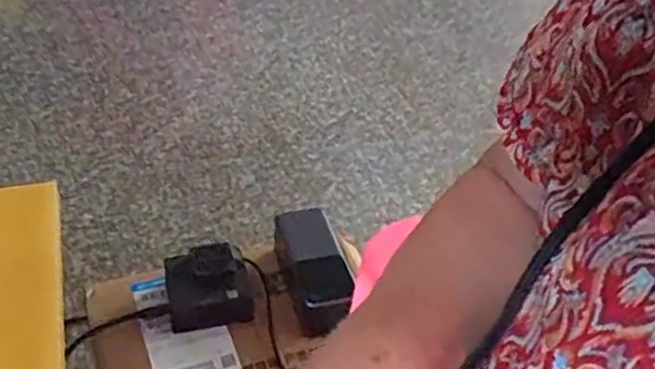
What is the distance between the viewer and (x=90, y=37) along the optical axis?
160.2 centimetres

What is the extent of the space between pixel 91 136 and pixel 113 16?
51.8 centimetres

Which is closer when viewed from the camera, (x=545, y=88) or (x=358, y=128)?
(x=545, y=88)

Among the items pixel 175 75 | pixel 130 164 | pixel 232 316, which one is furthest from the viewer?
pixel 175 75

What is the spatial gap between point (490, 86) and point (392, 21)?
0.320 m

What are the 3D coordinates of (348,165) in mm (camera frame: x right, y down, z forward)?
(38, -34, 1267)

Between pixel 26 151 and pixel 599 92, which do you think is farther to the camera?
pixel 26 151

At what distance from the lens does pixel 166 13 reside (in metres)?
1.594

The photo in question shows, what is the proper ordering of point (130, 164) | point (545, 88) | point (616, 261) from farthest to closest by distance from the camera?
1. point (130, 164)
2. point (545, 88)
3. point (616, 261)

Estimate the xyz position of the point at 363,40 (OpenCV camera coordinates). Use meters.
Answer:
(0.082, -0.325, 1.584)

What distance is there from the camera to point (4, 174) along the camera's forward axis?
1.231 m

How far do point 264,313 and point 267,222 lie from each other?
481mm

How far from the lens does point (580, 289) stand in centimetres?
22.8

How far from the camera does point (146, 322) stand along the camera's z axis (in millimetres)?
665

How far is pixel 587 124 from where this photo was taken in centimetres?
26.7

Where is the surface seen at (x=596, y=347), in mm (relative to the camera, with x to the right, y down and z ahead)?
(84, 51, 221)

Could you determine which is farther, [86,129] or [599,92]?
[86,129]

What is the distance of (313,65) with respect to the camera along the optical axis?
4.859 feet

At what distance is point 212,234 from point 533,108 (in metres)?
0.863

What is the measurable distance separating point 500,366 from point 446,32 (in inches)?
56.83

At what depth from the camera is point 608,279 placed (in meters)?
0.219

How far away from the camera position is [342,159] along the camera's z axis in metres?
1.278

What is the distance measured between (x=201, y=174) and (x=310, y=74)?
14.49 inches
